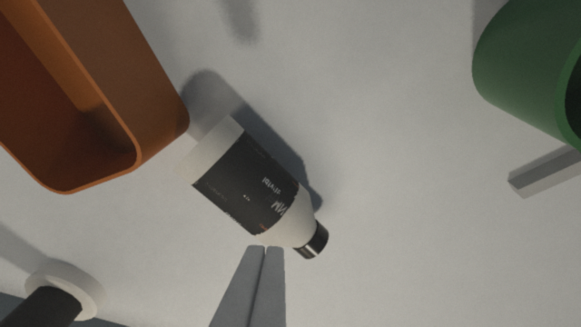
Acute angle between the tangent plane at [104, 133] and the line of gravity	89°
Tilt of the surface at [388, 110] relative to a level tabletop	0°
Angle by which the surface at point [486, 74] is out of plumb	2°
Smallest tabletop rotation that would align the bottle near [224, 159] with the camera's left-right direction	47°
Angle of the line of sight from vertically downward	29°
